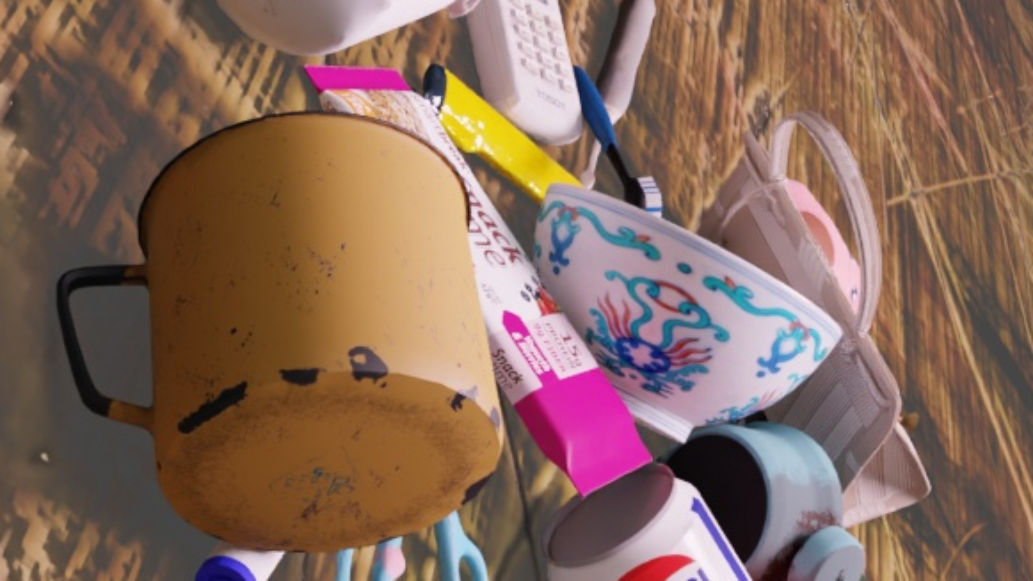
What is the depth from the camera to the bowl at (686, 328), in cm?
71.3
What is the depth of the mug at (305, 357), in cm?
47.7
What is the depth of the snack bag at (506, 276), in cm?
64.3
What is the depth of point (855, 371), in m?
0.751
